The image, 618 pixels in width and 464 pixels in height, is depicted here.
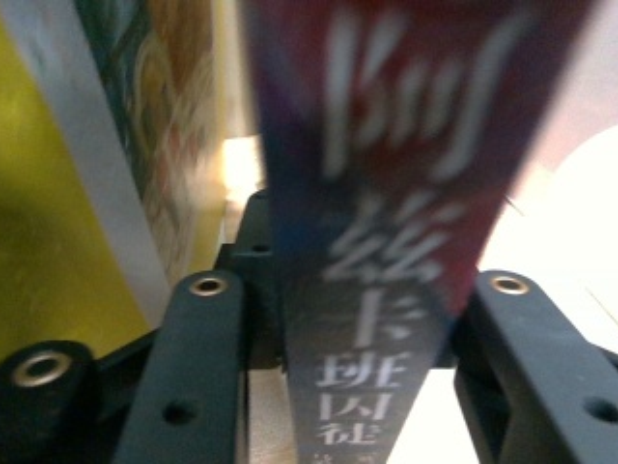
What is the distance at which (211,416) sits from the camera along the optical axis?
0.157 ft

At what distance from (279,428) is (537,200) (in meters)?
0.17

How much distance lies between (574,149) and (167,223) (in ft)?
0.79

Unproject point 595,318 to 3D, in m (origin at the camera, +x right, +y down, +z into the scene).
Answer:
(0.117, 0.035, 0.171)

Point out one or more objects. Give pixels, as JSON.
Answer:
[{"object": "dark red book", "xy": [381, 240]}]

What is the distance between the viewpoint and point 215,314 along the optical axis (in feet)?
0.22

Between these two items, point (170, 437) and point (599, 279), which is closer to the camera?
point (170, 437)

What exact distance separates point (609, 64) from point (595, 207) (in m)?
0.08

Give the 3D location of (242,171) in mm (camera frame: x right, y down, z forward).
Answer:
(-36, -32, 224)

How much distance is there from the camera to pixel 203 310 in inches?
2.71

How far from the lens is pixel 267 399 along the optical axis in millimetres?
141

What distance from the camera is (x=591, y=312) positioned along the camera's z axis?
0.566ft

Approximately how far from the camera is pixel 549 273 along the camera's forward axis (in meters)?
0.18

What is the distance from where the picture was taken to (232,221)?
0.20 metres

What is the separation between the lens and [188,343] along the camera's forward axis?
0.06 m

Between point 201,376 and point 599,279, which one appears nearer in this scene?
point 201,376
